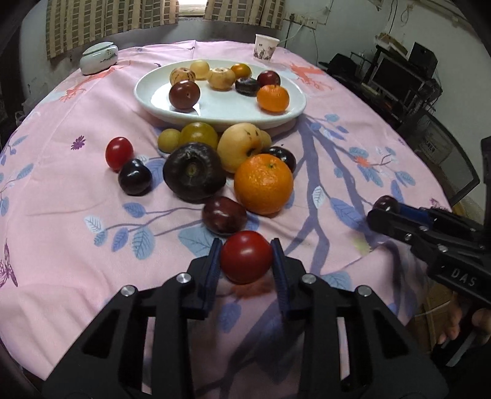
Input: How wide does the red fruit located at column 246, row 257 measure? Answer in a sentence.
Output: A gripper closing on the red fruit located at column 246, row 257 needs an opening of about 3.3 centimeters.
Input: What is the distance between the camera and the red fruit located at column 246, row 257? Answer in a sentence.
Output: Along the camera's viewing axis, the red fruit located at column 246, row 257 is 10.2 centimeters out.
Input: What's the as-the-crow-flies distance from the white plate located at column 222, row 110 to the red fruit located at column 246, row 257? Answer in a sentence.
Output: Measured in 3D, the distance from the white plate located at column 222, row 110 to the red fruit located at column 246, row 257 is 19.9 centimeters.
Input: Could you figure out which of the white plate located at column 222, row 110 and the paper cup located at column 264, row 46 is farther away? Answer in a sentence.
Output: When the white plate located at column 222, row 110 and the paper cup located at column 264, row 46 are compared by camera distance, the farther is the paper cup.
